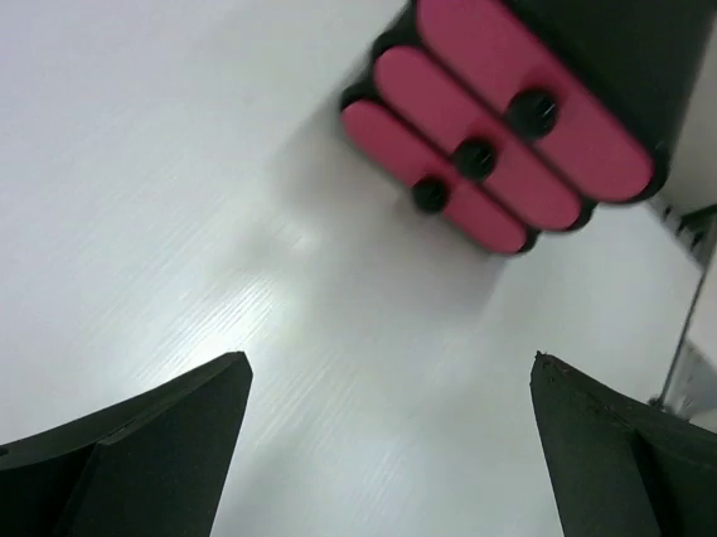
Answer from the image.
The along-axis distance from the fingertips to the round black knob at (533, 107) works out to 182mm.
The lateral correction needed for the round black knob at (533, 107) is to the right.
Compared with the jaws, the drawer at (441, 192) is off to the right.
